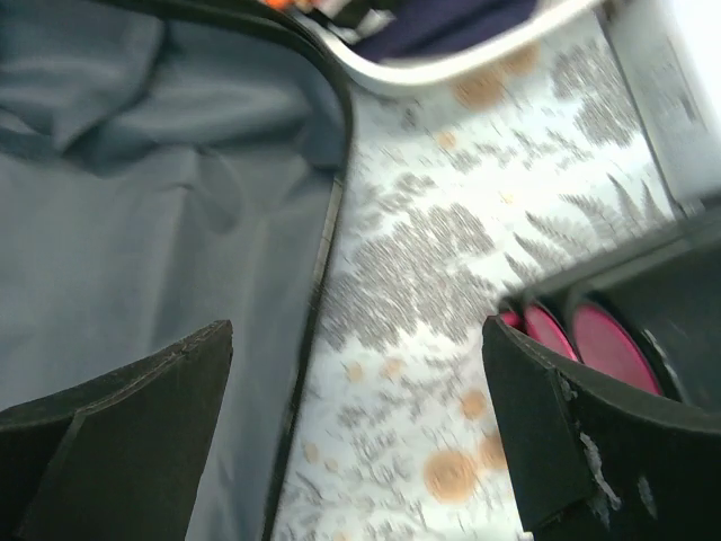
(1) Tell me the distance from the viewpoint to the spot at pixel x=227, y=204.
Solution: 32.6 cm.
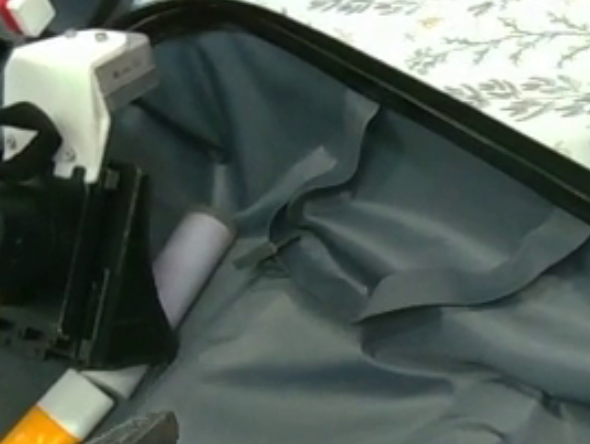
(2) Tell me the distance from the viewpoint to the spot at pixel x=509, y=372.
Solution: 39.2 cm.
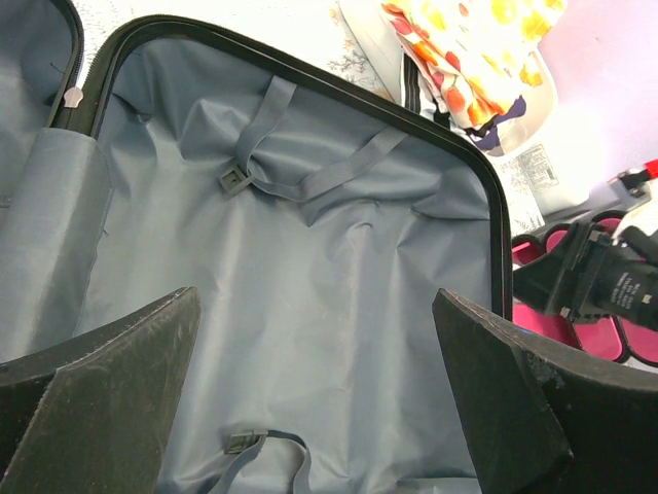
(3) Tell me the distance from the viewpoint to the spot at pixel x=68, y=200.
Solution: 24.7 cm.
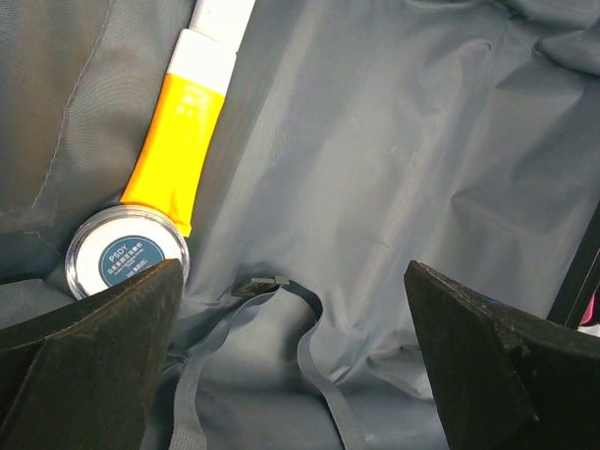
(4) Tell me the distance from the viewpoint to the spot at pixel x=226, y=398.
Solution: 24.1 cm.
